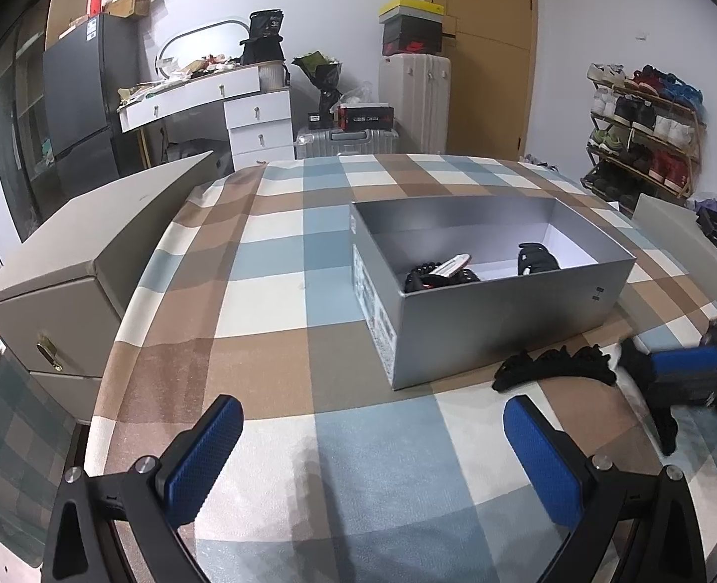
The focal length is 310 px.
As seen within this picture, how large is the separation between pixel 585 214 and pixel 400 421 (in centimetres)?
43.1

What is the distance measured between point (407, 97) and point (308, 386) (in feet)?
5.148

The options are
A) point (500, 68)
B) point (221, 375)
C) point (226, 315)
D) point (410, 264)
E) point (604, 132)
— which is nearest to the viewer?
point (221, 375)

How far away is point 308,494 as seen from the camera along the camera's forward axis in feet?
0.364

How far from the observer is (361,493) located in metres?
0.111

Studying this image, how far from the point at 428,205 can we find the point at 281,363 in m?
0.139

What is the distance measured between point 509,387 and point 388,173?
0.375 meters

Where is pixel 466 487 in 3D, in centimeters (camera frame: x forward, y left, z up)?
(11.0, -4.7, -8.7)

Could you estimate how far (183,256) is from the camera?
0.270m

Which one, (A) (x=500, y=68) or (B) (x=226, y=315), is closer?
(B) (x=226, y=315)

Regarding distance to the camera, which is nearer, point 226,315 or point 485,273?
point 226,315

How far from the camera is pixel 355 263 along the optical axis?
19.8 cm

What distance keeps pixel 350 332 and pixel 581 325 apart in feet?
0.525

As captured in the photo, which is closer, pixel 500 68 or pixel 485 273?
pixel 485 273

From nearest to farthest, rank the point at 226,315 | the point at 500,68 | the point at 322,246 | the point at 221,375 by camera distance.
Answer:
the point at 221,375 < the point at 226,315 < the point at 322,246 < the point at 500,68

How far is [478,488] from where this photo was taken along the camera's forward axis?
109 millimetres

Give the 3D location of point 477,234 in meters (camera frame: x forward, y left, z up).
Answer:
(0.223, -0.091, 0.045)

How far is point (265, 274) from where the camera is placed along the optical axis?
0.785ft

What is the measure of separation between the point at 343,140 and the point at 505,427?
1359mm

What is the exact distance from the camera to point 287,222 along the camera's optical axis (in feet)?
1.023

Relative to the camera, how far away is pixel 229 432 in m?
0.094

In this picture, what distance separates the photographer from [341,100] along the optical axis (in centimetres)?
141.9

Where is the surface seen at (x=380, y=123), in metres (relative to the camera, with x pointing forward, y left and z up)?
(1.237, -0.092, 0.757)
